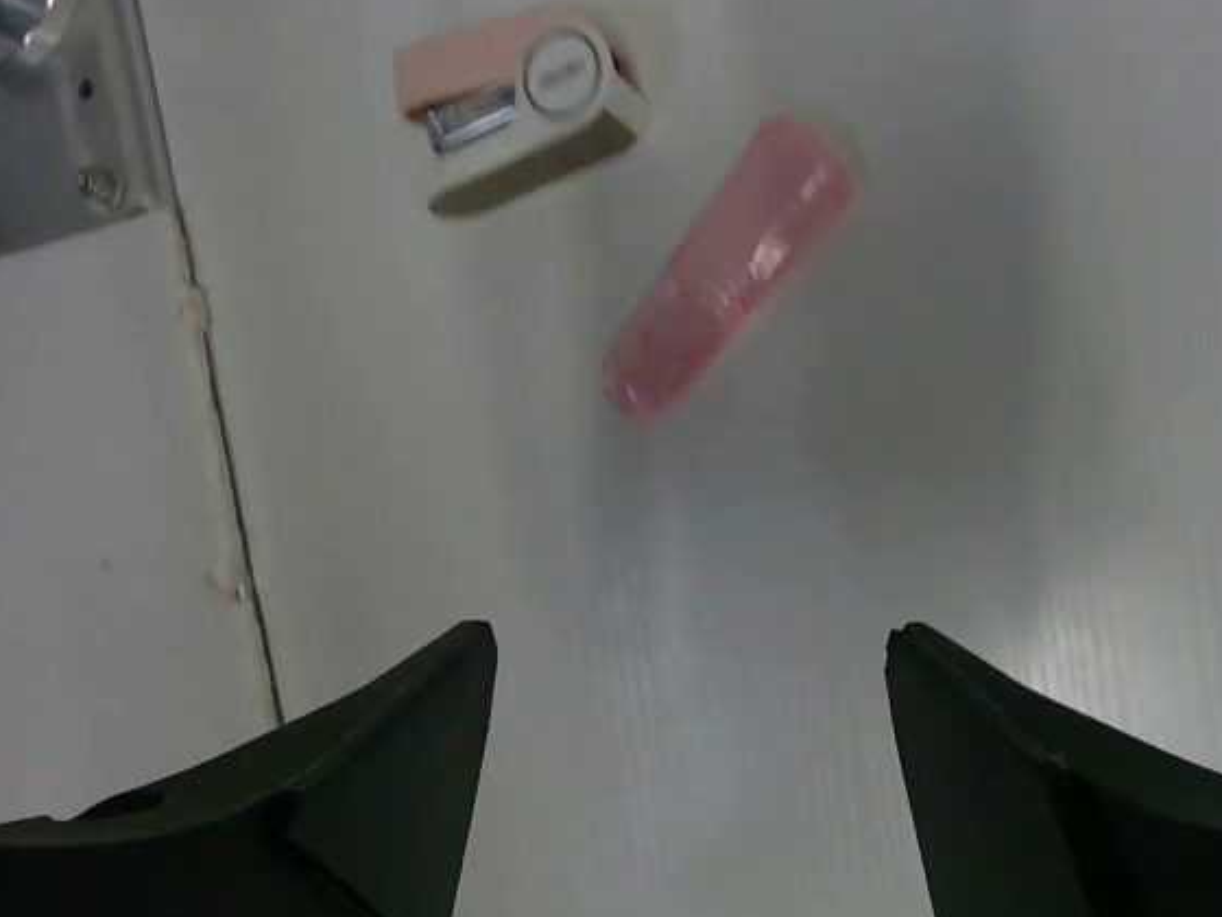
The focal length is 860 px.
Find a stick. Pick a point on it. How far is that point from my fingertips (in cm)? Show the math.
Where the fingertips would meet: pixel (689, 642), depth ≈ 14.9 cm
Stick: pixel (723, 267), depth ≈ 22.4 cm
Ahead = object depth - fingertip depth = 22.4 - 14.9 = 7.5 cm
Right of the fingertips ≈ 0.7 cm
Down from the fingertips ≈ -8.7 cm
Distance = √(ahead² + right² + down²) = √(7.5² + 0.7² + (-8.7)²) = 11.5 cm
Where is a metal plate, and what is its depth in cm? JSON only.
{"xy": [46, 114], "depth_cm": 27.6}
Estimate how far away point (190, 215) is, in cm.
27.6
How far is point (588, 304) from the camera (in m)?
0.241
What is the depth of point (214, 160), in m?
0.271
